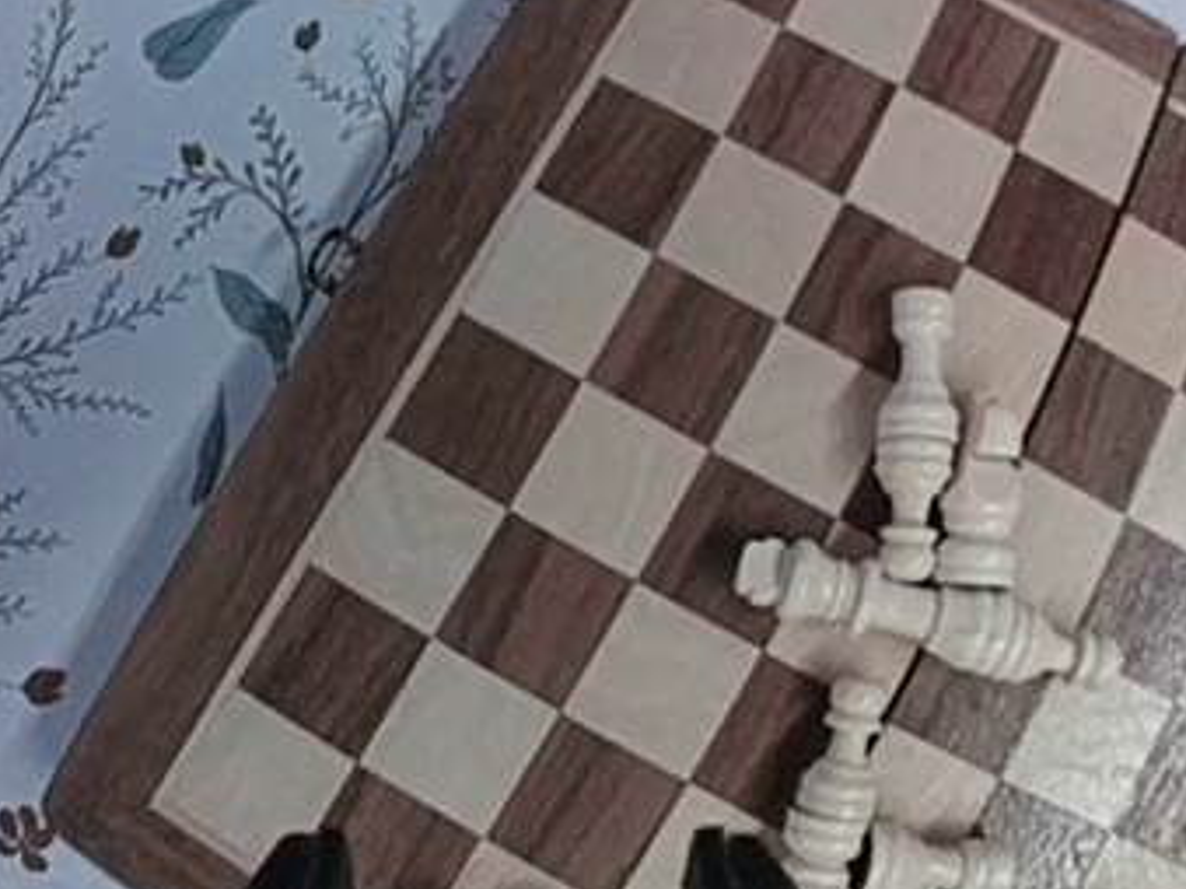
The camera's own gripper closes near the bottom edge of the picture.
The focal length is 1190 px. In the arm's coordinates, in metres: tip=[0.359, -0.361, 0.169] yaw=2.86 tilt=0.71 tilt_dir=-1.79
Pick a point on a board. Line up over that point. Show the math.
Board: pixel (446, 631)
Going straight down, the gripper lands at: (561, 718)
Gap right in the picture ≈ -0.023 m
Gap up in the picture ≈ 0.017 m
Picture right, in the arm's axes = (cos(yaw), sin(yaw)) = (cos(2.86), sin(2.86)) = (-0.961, 0.278)
Picture up, in the arm's axes = (-sin(yaw), cos(yaw)) = (-0.278, -0.961)
Move = gap right × picture right + gap up × picture up = -0.023 × (-0.961, 0.278) + 0.017 × (-0.278, -0.961) = (0.017, -0.023) m
Goal = tip + move = (0.359, -0.361) + (0.017, -0.023) = (0.376, -0.384) m
Length of the move = √(0.017² + (-0.023)²) = 0.029 m
Lined up to begin with (within 0.02 m)? 0.029 ≥ 0.02, so no
